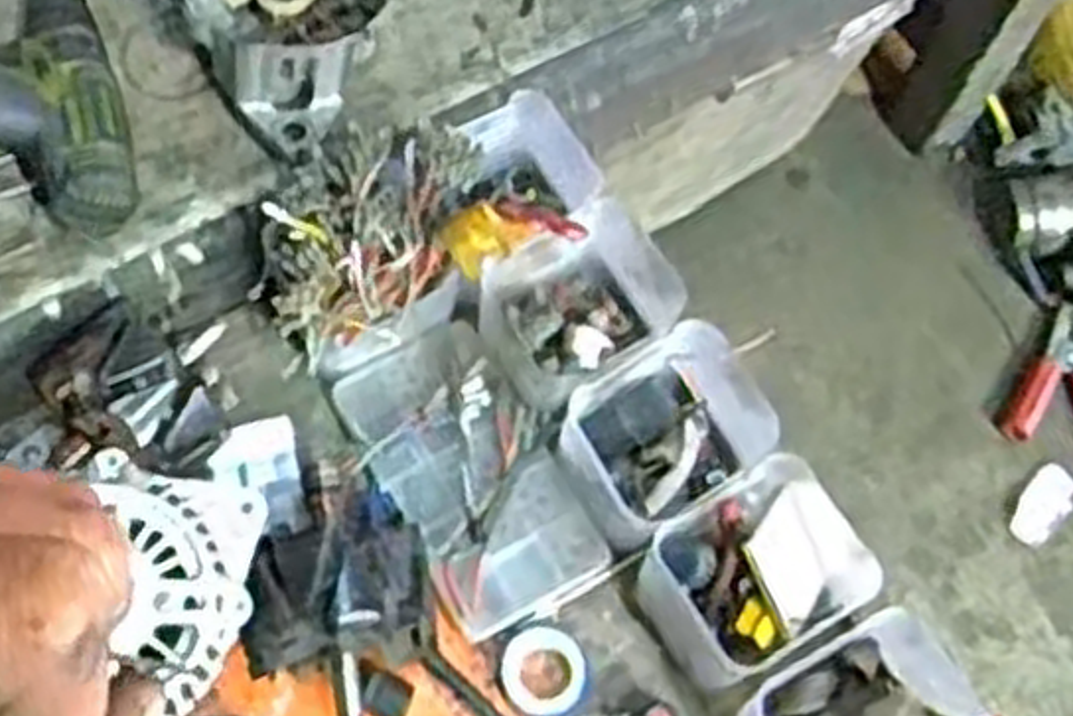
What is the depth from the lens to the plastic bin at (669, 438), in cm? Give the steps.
Edge pixels: (576, 491), (751, 376)
Real size parallel to the image plane ≈ 12.3 cm
Size in the image = √((751 - 576)² + (491 - 376)²) = 209 px
Focal length ≈ 1390 px
Distance from the camera = focal length × real size / size in the image = 1390 × 12.3 / 209 = 81.8 cm
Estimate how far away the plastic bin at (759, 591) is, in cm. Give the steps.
Edge pixels: (658, 642), (846, 517)
Real size parallel to the image plane ≈ 12.7 cm
Size in the image = √((846 - 658)² + (642 - 517)²) = 226 px
Distance from the camera = focal length × real size / size in the image = 1390 × 12.7 / 226 = 78.1 cm
